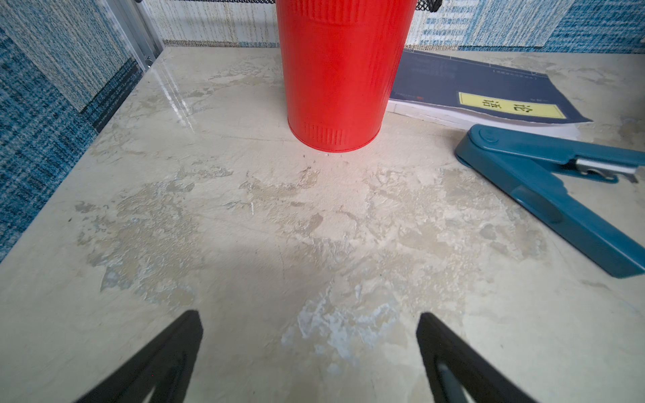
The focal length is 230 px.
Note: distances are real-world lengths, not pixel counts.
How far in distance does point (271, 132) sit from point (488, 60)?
30.8 cm

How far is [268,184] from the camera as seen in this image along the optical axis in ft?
0.657

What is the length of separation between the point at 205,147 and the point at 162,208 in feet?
0.223

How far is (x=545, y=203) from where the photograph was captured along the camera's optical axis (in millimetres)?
173

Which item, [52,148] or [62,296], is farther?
[52,148]

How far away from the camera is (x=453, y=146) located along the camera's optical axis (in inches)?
8.92

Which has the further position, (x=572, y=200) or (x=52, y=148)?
(x=52, y=148)

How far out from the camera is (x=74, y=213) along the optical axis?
0.609 ft

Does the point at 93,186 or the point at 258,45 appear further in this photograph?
the point at 258,45

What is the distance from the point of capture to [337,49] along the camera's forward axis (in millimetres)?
151

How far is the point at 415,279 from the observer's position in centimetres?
15.8

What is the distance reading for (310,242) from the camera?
17.2 centimetres

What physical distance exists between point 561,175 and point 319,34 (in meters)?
0.245

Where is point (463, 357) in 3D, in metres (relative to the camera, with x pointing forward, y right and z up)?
(0.071, 0.048, -0.048)

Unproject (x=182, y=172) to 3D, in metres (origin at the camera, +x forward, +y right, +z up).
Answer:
(0.208, -0.119, 0.021)

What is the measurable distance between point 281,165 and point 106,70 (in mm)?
312

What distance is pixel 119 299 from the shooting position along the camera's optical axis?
0.150 meters

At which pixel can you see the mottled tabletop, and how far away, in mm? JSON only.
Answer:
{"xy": [244, 227], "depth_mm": 178}
